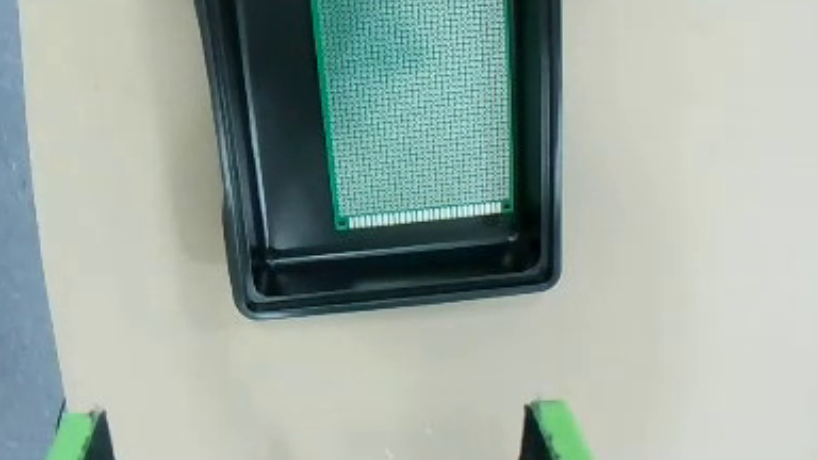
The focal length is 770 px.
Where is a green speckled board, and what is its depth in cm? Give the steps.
Location: (410, 15)
Edge pixels: (321, 91), (510, 77)
Apparent span = sqrt((510 - 321)^2 + (91 - 77)^2) = 190 px
True span ≈ 7.9 cm
Distance = focal length * true span / apparent span = 770 * 7.9 / 190 = 32.0 cm
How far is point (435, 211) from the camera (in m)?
0.334
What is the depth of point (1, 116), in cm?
119.3
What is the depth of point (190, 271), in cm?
34.4
